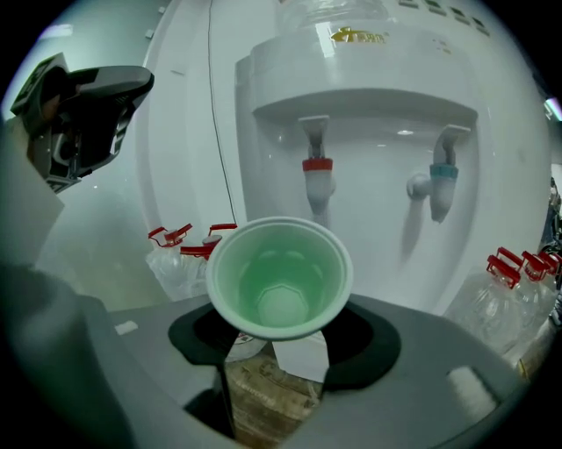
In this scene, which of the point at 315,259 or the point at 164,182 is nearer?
the point at 315,259

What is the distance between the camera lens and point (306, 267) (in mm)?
99

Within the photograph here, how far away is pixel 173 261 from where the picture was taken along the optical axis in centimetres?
44.3

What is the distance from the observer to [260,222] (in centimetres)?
9.5

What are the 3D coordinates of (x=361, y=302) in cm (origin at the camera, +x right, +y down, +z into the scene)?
(5.0, 4.9, 6.8)

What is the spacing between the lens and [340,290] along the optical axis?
69 mm

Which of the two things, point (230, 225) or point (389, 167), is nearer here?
point (389, 167)

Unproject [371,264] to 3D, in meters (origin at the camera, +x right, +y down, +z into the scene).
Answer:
(0.116, 0.052, 0.148)

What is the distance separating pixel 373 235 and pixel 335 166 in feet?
0.302

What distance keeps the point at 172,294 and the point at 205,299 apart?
582 millimetres

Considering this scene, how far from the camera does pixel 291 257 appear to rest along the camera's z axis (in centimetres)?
10.1

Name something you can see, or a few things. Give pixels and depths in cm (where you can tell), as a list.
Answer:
- green cup (279, 279): 10.4 cm
- water dispenser (377, 106)

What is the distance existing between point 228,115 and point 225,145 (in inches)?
4.86

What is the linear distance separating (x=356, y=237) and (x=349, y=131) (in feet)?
0.400

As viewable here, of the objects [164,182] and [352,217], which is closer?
[352,217]

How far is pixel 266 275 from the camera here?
103mm

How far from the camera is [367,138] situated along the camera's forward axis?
111 mm

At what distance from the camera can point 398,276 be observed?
13.3 cm
